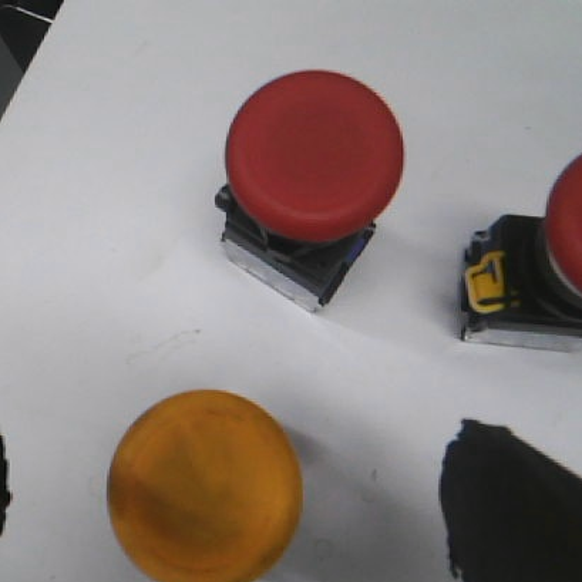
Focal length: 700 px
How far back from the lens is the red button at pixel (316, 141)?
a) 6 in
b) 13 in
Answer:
a
